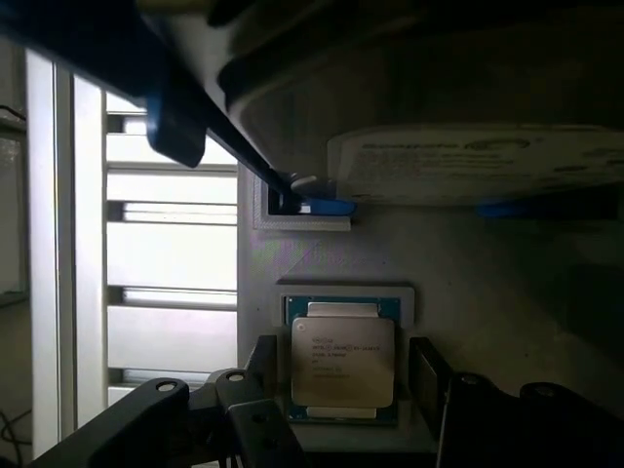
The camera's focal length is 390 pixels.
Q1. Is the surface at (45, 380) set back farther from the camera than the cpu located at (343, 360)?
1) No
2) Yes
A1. 2

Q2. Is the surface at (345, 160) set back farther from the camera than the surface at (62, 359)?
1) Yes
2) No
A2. 2

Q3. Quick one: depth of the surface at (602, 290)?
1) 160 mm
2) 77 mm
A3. 1

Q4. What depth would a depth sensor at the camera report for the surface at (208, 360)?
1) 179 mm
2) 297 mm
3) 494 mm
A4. 1

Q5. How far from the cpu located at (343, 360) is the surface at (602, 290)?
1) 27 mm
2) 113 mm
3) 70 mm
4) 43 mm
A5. 2

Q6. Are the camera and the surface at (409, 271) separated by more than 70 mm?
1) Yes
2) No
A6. 1

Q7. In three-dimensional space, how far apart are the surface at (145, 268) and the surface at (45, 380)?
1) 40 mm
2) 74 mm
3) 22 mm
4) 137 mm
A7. 2

